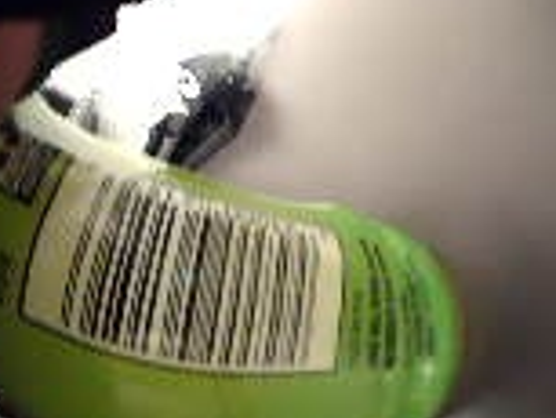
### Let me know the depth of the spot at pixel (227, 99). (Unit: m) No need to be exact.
0.30 m

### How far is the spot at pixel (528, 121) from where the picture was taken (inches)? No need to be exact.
2 in

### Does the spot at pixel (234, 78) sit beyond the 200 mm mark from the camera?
yes

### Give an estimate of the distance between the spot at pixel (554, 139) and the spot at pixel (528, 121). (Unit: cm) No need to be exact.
1 cm

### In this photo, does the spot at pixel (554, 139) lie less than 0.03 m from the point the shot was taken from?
no

